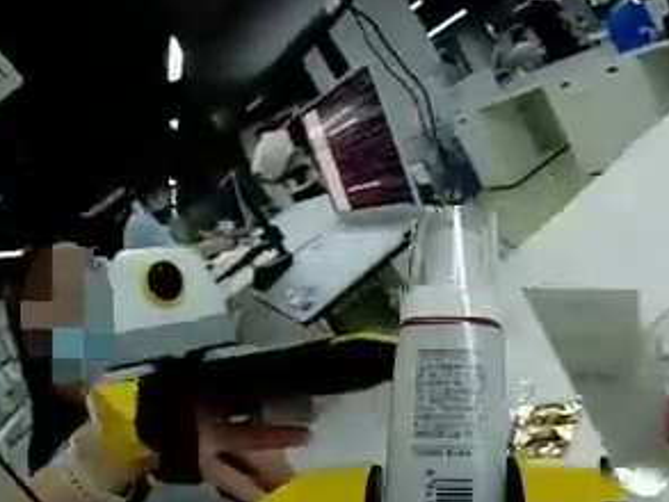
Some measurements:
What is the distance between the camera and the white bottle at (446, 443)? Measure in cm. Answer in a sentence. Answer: Looking through the camera, the white bottle at (446, 443) is about 10.0 cm away.
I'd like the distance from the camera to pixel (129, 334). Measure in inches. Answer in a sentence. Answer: Looking through the camera, pixel (129, 334) is about 9.4 in away.
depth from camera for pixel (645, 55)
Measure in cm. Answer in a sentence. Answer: The camera is separated from pixel (645, 55) by 206.4 cm.
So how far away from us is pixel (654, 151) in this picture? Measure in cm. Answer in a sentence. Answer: The distance from the camera to pixel (654, 151) is 74.2 cm.
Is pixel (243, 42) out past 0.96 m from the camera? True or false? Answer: false
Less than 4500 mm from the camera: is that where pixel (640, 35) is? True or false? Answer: true
